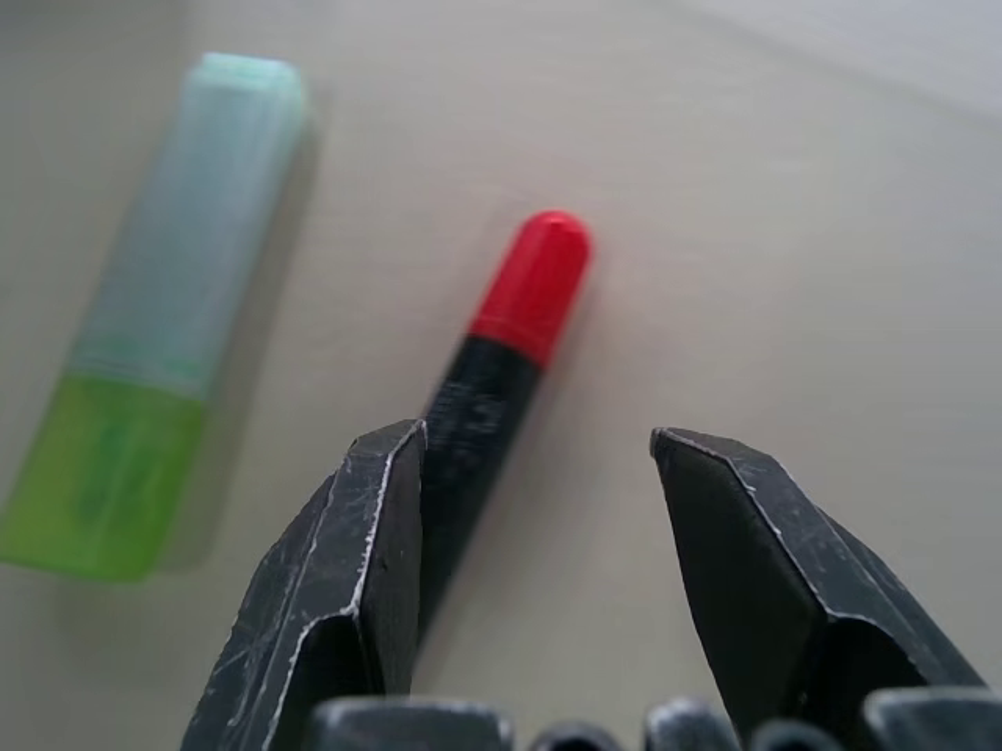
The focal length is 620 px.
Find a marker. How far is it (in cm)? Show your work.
Location: (481, 399)
Endpoints: (432, 397), (515, 434)
Apparent size = √((515 − 432)² + (434 − 397)²) = 91 px
Physical size ≈ 1.8 cm
Depth = focal length × physical size ÷ apparent size = 620 × 1.8 ÷ 91 = 12.3 cm
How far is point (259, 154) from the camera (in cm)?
13.6
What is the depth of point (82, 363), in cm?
11.8
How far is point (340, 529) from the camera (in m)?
0.066
